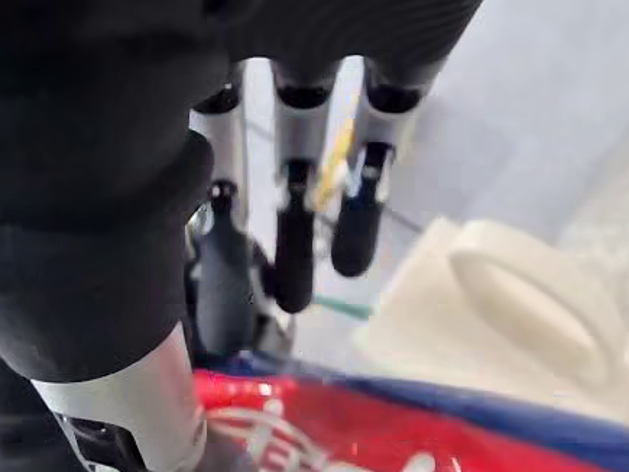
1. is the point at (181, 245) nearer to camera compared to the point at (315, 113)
yes
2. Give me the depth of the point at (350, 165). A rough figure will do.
15 cm
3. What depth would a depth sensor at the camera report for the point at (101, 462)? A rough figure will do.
10 cm
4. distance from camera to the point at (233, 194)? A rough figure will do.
15 cm
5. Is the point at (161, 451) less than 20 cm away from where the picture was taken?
yes
